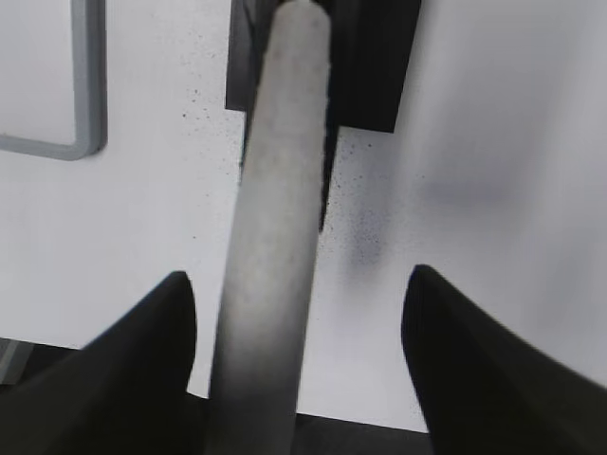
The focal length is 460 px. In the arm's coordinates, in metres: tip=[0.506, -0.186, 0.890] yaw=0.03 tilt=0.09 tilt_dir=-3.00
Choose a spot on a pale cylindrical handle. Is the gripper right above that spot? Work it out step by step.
Pale cylindrical handle: at (276, 238)
Spot straight below the gripper: (300, 307)
Error right in the picture ≈ -0.002 m
Error up in the picture ≈ 0.036 m
Picture right, in the arm's axes = (cos(yaw), sin(yaw)) = (cos(0.03), sin(0.03)) = (1.000, 0.030)
Picture up, in the arm's axes = (-sin(yaw), cos(yaw)) = (-0.030, 1.000)
Move = error right × picture right + error up × picture up = -0.002 × (1.000, 0.030) + 0.036 × (-0.030, 1.000) = (-0.003, 0.036) m
New position = tip + move = (0.506, -0.186) + (-0.003, 0.036) = (0.503, -0.150) m
Distance to move = √((-0.003)² + 0.036²) = 0.036 m
Lined up (within 0.02 m)? 0.036 ≥ 0.02, so no
